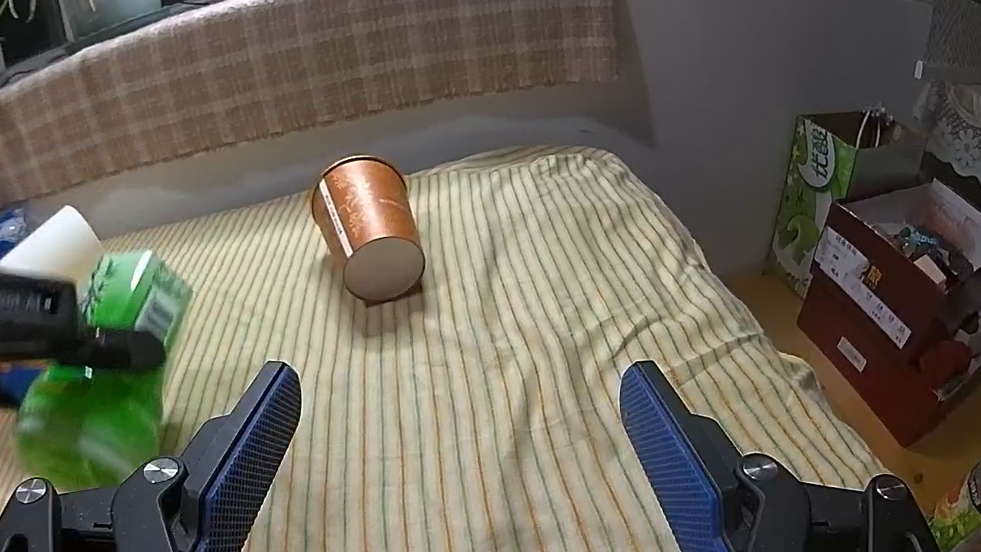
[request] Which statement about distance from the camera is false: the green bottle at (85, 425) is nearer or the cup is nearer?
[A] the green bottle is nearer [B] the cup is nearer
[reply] B
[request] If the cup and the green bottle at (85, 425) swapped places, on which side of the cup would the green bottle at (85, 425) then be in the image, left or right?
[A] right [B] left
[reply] A
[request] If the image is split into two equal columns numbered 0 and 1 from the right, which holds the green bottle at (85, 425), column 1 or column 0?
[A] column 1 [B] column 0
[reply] A
